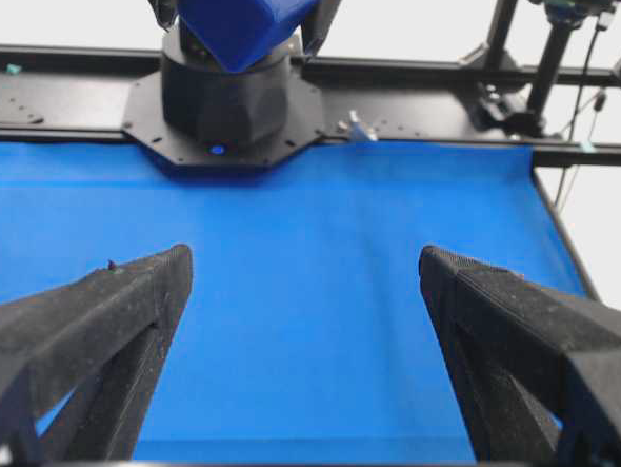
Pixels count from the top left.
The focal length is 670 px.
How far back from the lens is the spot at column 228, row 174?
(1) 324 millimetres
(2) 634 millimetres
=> 2
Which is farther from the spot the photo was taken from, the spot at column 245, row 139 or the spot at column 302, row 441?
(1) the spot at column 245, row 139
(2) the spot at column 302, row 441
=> 1
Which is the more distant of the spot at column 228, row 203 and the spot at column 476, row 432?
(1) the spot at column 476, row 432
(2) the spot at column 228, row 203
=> 2
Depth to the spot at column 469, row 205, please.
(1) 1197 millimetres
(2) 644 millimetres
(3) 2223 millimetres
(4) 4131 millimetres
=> 2
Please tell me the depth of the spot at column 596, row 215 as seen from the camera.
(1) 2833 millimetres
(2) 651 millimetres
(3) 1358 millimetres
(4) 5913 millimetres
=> 2
